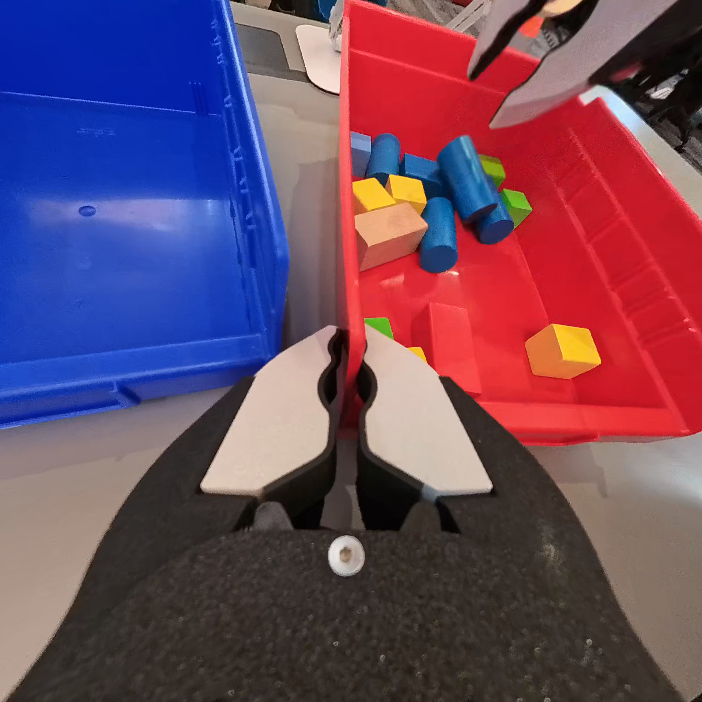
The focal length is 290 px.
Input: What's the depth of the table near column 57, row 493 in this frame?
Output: 135 mm
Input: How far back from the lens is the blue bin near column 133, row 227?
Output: 204 mm
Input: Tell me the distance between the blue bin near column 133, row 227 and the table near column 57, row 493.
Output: 166 mm
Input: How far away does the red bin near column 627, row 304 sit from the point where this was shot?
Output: 201 mm
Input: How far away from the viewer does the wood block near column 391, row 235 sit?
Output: 215 mm
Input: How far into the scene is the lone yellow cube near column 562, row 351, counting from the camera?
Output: 203 mm
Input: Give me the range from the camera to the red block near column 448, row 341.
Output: 185 mm
